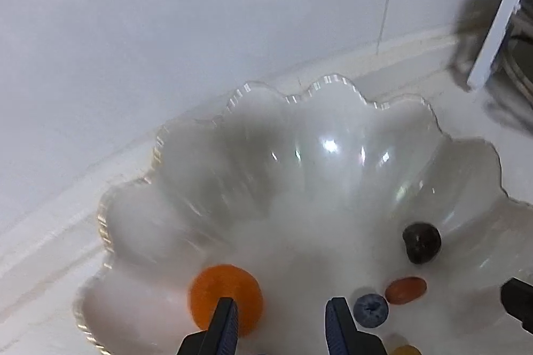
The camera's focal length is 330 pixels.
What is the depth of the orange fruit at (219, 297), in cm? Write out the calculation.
Physical span ≈ 4.5 cm
Opposite edges: (188, 292), (262, 304)
Span in the image = √((262 - 188)² + (304 - 292)²) = 75 px
Distance = focal length × physical span / span in the image = 330 × 4.5 / 75 = 19.8 cm
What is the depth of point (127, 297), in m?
0.174
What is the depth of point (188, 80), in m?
0.196
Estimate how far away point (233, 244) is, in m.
0.231
